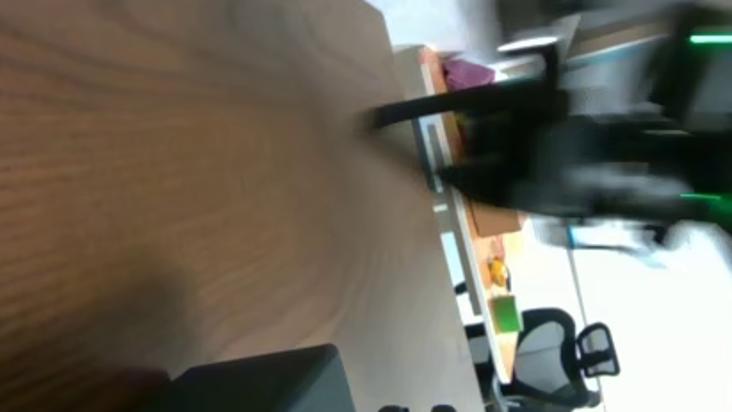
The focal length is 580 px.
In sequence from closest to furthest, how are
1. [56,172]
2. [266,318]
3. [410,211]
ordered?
1. [56,172]
2. [266,318]
3. [410,211]

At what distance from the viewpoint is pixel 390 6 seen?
924mm

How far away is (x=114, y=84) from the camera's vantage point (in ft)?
0.995

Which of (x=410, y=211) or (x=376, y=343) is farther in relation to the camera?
(x=410, y=211)

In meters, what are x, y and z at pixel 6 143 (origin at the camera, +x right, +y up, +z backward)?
(-0.138, 0.024, -0.235)

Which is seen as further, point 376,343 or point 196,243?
point 376,343

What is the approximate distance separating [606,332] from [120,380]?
275.2 cm

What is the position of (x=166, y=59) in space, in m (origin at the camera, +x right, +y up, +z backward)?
(-0.115, 0.085, -0.350)

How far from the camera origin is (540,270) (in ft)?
11.972

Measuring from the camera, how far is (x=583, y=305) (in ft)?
11.957

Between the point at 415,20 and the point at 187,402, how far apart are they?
92.9cm

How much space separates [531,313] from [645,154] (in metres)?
2.629

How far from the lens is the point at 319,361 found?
0.822ft

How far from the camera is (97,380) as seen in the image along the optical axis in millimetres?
247

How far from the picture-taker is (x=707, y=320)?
3.459 m

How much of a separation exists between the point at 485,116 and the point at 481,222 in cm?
111.7

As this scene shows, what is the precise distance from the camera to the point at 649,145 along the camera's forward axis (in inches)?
11.76

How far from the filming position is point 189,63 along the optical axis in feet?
1.229

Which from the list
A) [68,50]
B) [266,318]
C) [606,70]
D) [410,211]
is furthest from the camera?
[410,211]

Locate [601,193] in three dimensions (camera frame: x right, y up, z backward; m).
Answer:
(0.123, 0.006, -0.294)

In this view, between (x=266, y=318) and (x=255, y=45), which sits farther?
(x=255, y=45)

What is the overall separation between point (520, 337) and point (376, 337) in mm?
2307

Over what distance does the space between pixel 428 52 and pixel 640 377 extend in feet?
10.426
